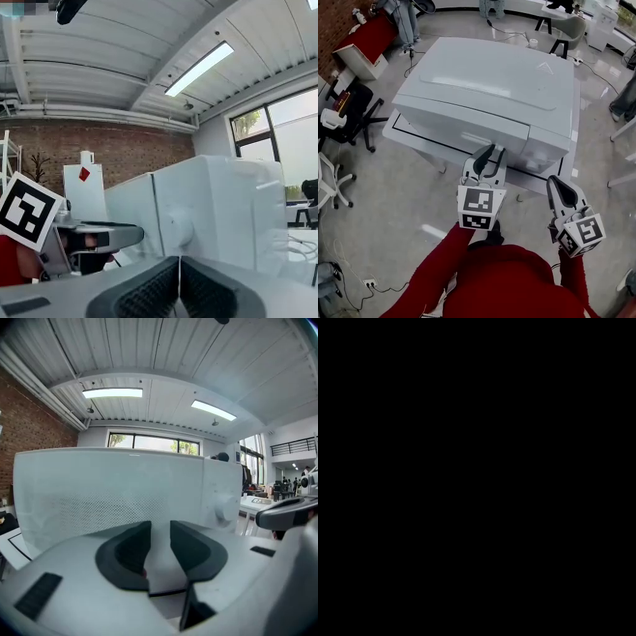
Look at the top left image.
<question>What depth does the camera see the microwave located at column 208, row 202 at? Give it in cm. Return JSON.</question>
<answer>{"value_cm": 11.9}</answer>
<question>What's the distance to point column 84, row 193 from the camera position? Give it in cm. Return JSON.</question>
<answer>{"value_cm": 180.7}</answer>
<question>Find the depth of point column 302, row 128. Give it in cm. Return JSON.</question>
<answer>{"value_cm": 196.8}</answer>
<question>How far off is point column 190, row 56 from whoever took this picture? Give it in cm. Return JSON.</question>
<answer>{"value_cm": 195.0}</answer>
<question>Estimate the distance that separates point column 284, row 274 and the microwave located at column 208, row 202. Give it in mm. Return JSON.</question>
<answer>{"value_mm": 292}</answer>
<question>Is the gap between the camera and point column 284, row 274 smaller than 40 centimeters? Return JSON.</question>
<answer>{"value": true}</answer>
